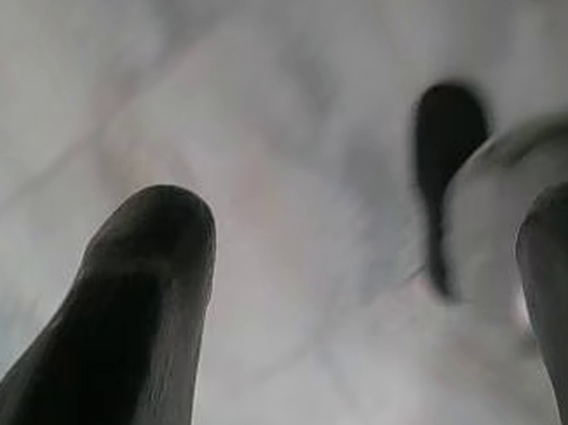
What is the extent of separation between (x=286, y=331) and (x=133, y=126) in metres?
0.237

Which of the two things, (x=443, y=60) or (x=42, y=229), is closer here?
(x=443, y=60)

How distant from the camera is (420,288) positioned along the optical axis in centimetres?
63.1

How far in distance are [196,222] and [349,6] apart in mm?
527

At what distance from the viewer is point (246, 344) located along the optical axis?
66.9 centimetres

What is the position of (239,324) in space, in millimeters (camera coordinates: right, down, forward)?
(-40, 106, 667)

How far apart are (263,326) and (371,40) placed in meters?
0.279

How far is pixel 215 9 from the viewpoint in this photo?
61.3 centimetres

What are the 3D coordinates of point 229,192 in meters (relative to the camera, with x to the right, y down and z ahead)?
(-0.049, -0.018, 0.646)

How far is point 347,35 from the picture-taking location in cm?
60.0

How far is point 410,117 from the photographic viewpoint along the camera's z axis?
606 mm

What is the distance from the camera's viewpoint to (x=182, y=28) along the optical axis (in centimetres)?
62.1

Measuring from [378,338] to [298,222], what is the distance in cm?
13.1

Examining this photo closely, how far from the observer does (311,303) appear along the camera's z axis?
65.2 cm

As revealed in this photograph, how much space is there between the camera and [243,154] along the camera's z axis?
0.637 metres

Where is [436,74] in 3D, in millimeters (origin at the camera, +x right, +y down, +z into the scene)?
(132, -119, 595)

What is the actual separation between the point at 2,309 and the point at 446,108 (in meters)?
0.469

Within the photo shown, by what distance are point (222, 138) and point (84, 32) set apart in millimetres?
157

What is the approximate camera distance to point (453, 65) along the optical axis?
1.938 ft
